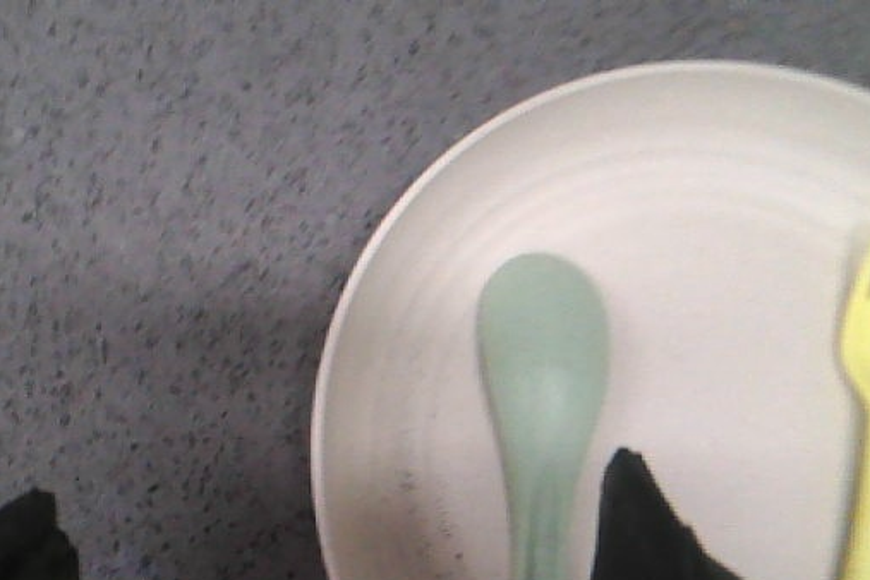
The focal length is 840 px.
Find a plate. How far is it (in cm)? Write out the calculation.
Position in the image: (718, 193)
Edge pixels: (316, 388), (849, 484)
Apparent span = √((849 − 316)² + (484 − 388)²) = 542 px
Physical span ≈ 15.6 cm
Distance from the camera = focal length × physical span ÷ apparent span = 840 × 15.6 ÷ 542 = 24.2 cm
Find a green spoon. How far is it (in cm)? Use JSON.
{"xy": [543, 316], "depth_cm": 23.8}
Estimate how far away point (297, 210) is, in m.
0.257
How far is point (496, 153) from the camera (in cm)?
23.7
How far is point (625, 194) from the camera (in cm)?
25.2
